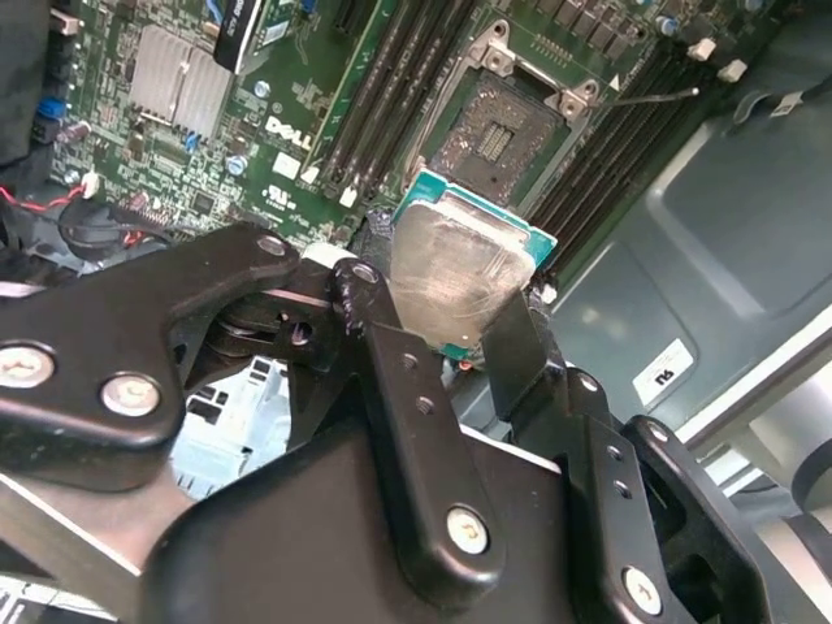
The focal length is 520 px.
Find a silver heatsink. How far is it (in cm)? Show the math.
Pixel: (180, 85)
Endpoints: (136, 64), (225, 98)
Apparent size = √((225 - 136)² + (98 - 64)²) = 95 px
Actual size ≈ 4.4 cm
Depth = focal length × actual size / apparent size = 520 × 4.4 / 95 = 24.1 cm
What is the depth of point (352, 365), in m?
0.089
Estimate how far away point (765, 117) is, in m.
0.240
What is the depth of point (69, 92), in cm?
27.0
